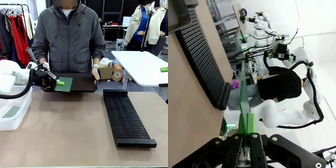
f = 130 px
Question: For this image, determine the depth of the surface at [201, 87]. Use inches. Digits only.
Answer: 18.2

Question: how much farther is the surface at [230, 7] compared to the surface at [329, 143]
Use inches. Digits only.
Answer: 41.6

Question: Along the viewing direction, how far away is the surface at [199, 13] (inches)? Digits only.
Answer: 20.1

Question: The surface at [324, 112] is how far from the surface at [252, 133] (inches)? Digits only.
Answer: 137.9

